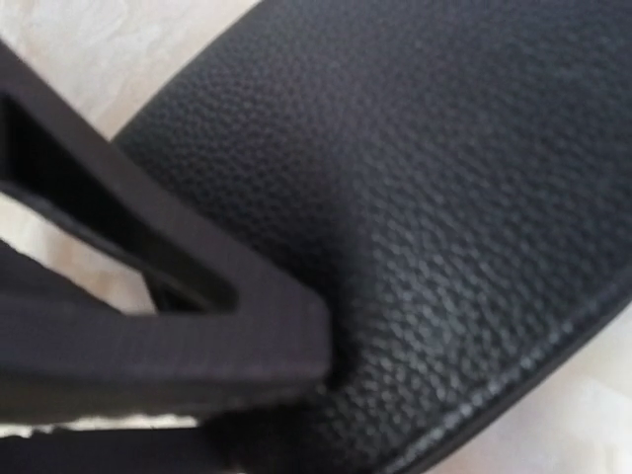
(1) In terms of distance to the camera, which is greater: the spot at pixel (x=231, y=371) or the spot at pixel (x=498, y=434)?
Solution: The spot at pixel (x=498, y=434).
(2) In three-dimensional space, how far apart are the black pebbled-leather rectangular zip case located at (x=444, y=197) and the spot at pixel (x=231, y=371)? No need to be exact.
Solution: Approximately 42mm.
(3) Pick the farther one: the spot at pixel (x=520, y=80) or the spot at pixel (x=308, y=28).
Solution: The spot at pixel (x=308, y=28).
